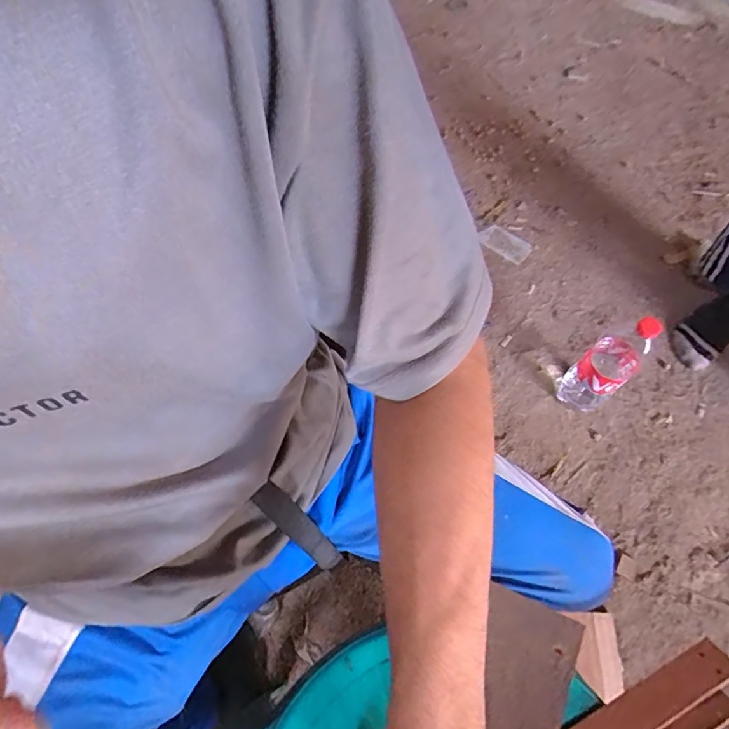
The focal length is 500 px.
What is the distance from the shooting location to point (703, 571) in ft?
3.05

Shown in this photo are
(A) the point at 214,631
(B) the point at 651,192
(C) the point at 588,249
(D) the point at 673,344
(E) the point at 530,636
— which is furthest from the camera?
(B) the point at 651,192

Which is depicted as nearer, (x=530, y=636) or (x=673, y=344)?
(x=530, y=636)

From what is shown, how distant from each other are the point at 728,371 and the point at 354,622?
980 millimetres

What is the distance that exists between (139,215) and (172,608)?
1.326ft

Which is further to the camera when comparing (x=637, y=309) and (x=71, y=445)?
(x=637, y=309)

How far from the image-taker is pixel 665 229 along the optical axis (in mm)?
1450

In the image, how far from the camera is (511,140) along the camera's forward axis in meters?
1.69

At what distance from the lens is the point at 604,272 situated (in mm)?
1273

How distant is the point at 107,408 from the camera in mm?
237

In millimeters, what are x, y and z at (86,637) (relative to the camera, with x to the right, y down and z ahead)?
(-246, 241, 436)

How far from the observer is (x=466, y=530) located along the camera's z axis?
24.7 cm

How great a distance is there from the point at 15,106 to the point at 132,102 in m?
0.03

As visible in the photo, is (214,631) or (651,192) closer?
(214,631)

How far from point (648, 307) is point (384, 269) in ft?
3.90

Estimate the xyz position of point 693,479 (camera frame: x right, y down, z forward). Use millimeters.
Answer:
(683, 239, 1033)

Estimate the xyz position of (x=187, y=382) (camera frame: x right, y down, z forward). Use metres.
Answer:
(-0.095, 0.010, 0.266)

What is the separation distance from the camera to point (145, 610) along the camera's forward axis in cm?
44.6

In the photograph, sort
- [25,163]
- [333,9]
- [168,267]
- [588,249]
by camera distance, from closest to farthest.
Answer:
[25,163]
[333,9]
[168,267]
[588,249]

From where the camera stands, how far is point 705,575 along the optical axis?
928mm

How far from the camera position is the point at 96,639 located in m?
0.44

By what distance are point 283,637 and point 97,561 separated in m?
0.70

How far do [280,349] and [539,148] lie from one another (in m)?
1.70
